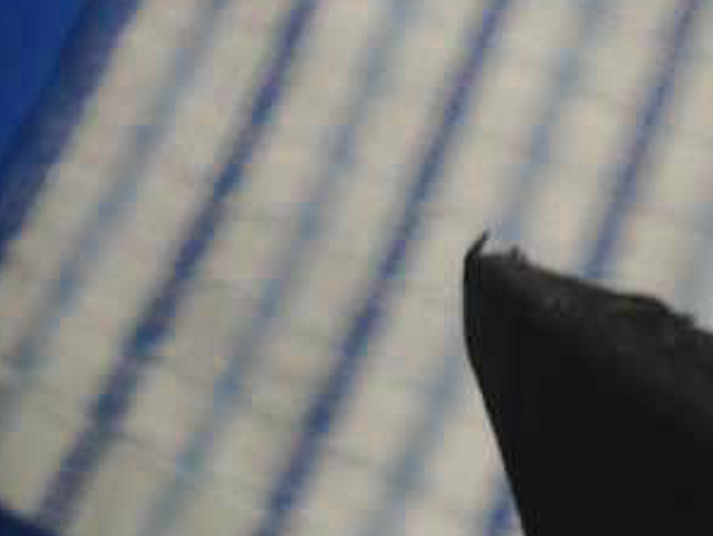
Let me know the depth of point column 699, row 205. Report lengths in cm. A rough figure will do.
23 cm
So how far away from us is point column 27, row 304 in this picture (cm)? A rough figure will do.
22 cm
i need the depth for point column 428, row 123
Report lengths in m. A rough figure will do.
0.23 m
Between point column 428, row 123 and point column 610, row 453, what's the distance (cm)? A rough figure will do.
12 cm
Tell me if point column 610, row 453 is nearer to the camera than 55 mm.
no
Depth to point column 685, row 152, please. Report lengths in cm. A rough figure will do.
23 cm
